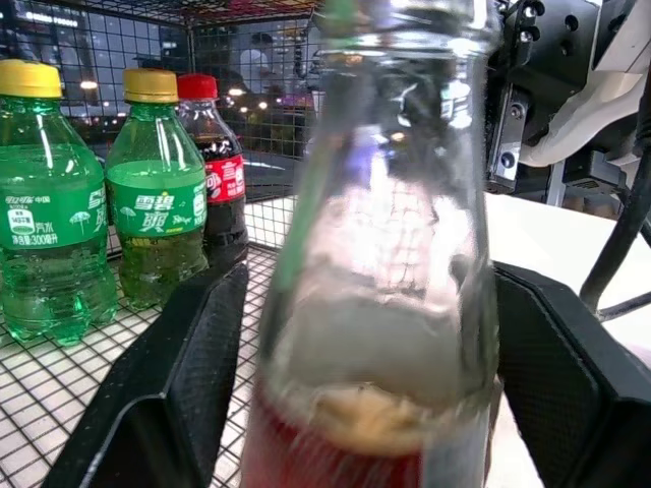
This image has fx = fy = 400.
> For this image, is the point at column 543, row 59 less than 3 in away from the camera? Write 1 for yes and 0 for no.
0
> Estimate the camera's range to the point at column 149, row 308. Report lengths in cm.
Approximately 29.3 cm.
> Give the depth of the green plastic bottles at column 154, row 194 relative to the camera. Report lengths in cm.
24.7 cm or so.
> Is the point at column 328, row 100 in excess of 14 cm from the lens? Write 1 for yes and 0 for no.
0
